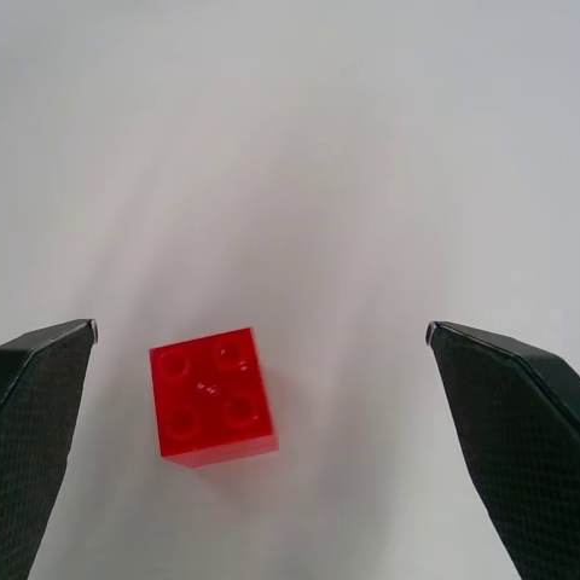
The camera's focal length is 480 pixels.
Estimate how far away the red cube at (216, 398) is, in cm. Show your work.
True size ~ 3.0 cm
Edge pixels: (155, 412), (264, 388)
Apparent size = sqrt((264 - 155)**2 + (412 - 388)**2) = 112 px
Depth = focal length * true size / apparent size = 480 * 3.0 / 112 = 12.9 cm
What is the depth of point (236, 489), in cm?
14.4
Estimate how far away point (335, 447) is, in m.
0.146
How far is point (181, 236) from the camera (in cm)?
19.7
